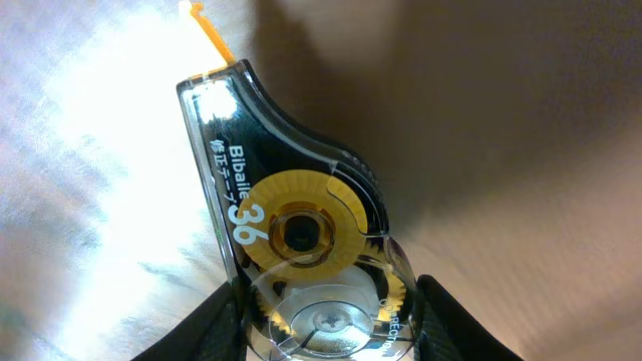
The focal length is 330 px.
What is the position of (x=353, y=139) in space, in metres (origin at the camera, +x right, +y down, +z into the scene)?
(0.009, -0.013, 0.099)

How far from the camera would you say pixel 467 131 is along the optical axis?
0.10 meters

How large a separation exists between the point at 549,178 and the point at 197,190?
0.12 meters

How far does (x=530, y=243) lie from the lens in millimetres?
130

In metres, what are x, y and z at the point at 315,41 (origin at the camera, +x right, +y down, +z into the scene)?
(-0.002, -0.036, 0.085)

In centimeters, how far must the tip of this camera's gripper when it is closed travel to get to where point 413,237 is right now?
4.5

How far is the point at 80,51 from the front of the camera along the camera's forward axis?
3.15 inches

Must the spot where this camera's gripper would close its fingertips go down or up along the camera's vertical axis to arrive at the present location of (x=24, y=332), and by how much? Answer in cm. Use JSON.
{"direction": "down", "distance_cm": 2.4}

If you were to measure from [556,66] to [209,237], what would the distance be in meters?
0.12

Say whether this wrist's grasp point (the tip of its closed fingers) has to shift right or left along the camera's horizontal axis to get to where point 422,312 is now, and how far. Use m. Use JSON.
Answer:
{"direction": "right", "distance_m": 0.022}

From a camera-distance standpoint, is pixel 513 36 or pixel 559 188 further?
pixel 559 188

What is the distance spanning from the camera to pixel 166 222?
4.19 inches

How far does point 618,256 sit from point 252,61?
0.553ft

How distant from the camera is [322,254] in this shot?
7.1 centimetres

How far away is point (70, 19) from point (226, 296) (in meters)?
0.07

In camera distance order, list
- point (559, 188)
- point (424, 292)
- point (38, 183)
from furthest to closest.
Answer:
point (559, 188), point (38, 183), point (424, 292)

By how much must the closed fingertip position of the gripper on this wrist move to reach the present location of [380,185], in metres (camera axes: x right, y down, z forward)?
(0.020, -0.032, 0.013)

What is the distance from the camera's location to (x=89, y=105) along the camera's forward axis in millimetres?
86

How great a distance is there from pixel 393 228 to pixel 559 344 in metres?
0.13

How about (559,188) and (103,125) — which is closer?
(103,125)

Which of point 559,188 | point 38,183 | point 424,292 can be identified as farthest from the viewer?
point 559,188

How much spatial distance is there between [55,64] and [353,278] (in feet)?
0.30

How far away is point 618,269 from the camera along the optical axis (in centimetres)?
14.4

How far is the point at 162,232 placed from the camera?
0.355 ft

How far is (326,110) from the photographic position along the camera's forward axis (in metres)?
0.09

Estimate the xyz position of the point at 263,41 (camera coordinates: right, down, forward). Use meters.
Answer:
(-0.015, -0.036, 0.083)

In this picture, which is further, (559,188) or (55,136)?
(559,188)
